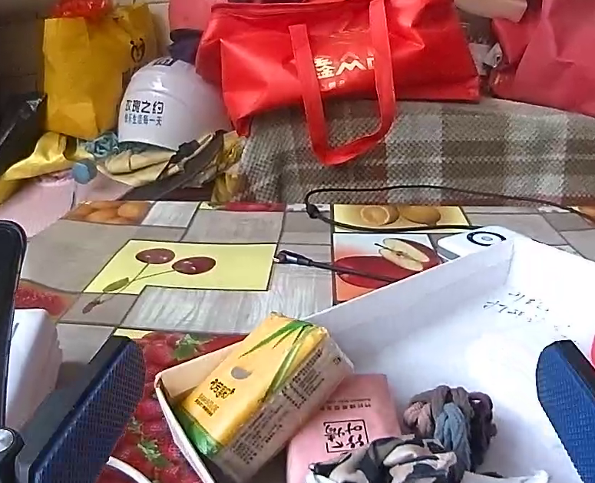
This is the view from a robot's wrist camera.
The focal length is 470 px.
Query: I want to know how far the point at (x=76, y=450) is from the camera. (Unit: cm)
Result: 7.7
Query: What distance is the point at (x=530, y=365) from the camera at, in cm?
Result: 26.2
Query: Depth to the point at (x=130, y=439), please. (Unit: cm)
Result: 22.1
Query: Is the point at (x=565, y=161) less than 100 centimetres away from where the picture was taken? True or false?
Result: True
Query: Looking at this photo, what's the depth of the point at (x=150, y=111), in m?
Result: 0.752
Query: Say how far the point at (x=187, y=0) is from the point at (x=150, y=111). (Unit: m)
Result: 0.202
